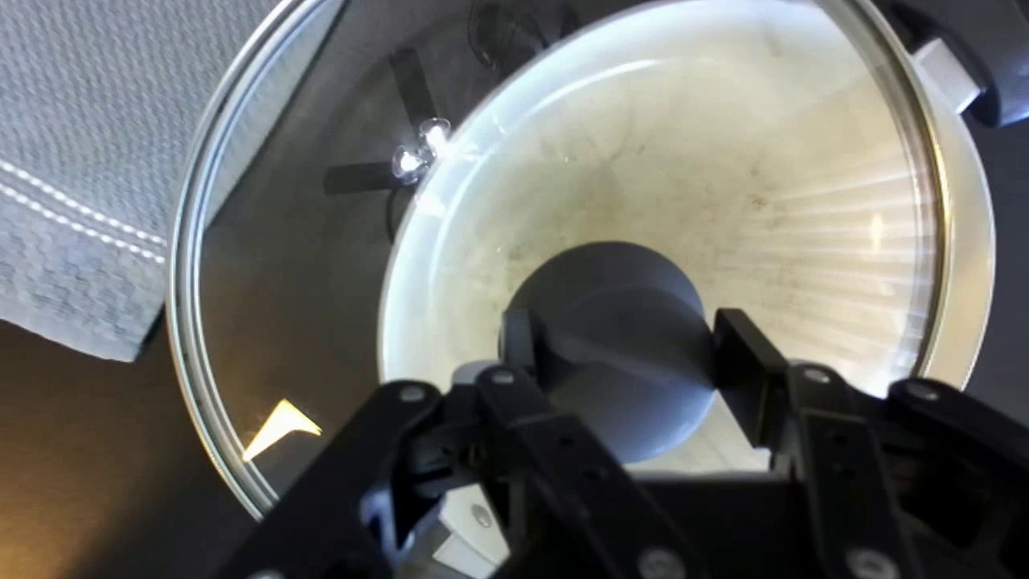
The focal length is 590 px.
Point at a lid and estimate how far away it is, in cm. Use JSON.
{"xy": [705, 129], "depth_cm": 27.0}
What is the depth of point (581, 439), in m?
0.097
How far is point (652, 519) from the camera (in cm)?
7.7
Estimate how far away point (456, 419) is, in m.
0.118
